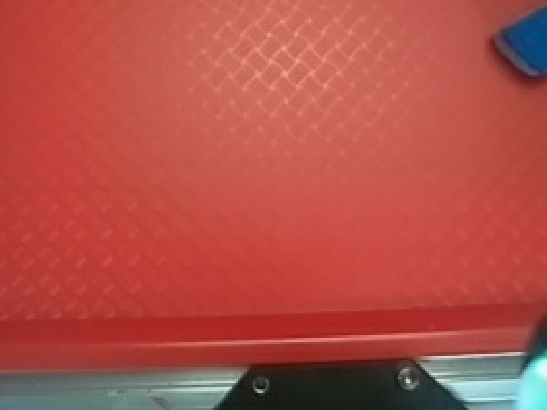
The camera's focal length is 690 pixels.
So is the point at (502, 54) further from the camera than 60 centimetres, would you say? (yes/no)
no

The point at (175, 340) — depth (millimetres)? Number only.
285

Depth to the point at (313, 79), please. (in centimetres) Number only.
30.1

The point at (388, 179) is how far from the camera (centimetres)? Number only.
29.9

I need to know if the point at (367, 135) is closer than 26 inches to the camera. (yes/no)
yes

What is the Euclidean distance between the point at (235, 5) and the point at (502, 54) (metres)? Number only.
0.122

